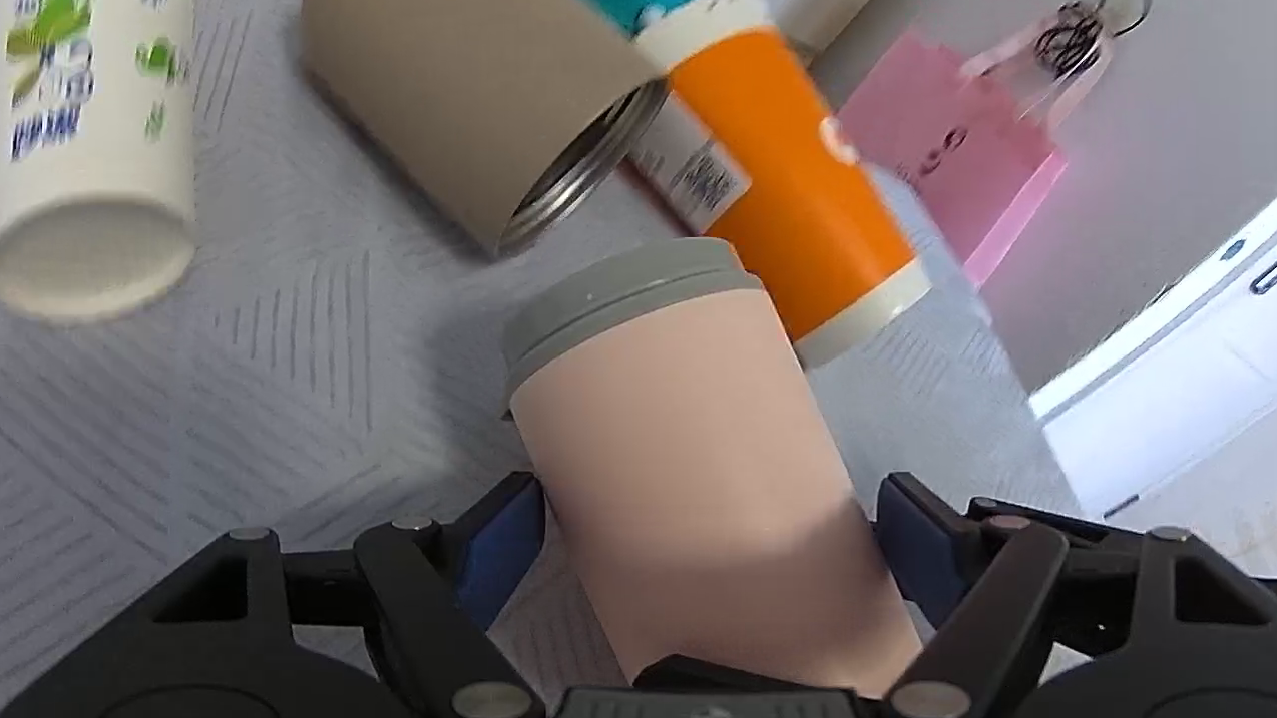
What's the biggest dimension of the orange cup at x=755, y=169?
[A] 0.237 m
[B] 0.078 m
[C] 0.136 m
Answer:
[C]
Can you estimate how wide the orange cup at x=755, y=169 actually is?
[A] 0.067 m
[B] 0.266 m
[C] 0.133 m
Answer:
[A]
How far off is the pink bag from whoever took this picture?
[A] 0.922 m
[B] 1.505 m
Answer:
[A]
